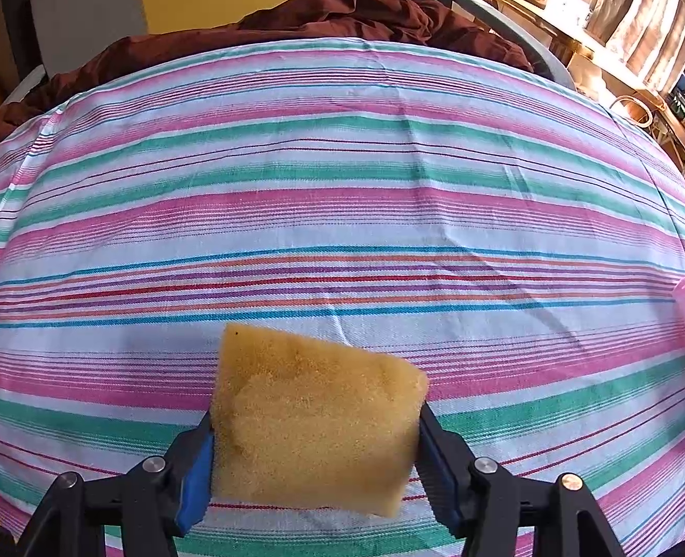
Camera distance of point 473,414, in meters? around 0.118 m
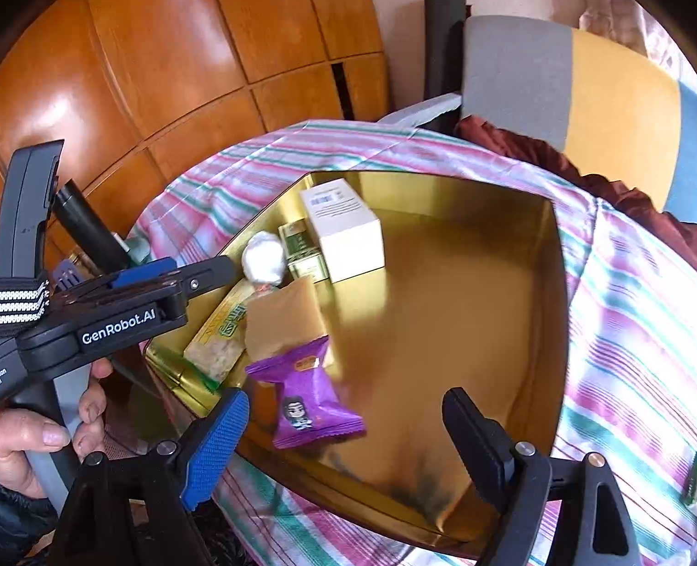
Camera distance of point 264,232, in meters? around 0.274 m
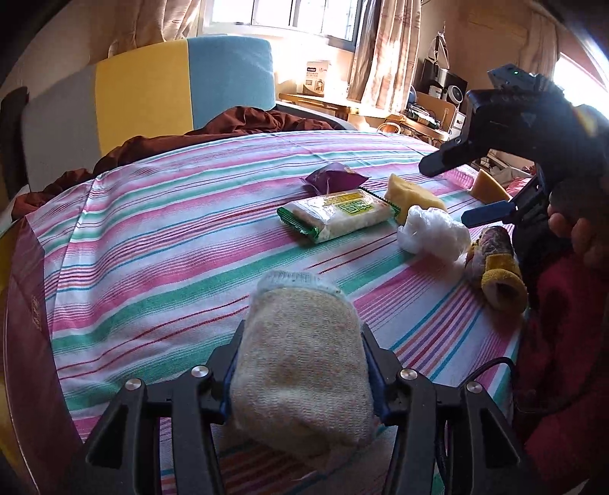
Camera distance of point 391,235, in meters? around 0.208 m
